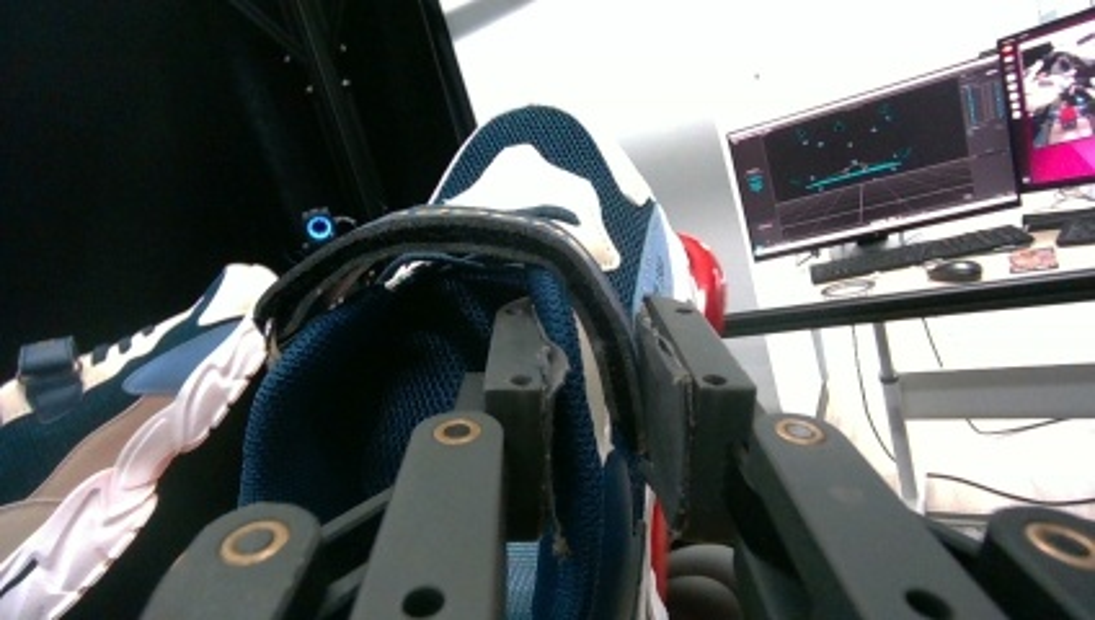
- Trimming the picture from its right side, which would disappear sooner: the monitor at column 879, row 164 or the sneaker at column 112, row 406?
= the monitor
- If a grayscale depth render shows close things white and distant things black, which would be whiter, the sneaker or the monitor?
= the sneaker
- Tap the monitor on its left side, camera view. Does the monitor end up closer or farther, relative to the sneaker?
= farther
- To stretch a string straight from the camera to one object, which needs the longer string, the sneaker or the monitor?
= the monitor
